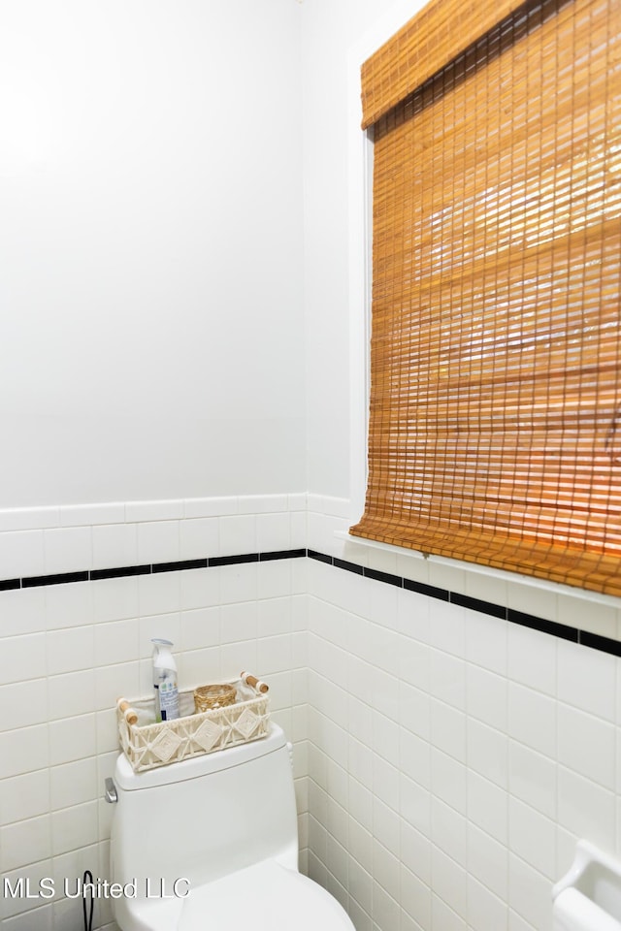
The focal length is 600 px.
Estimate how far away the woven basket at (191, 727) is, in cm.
141.5
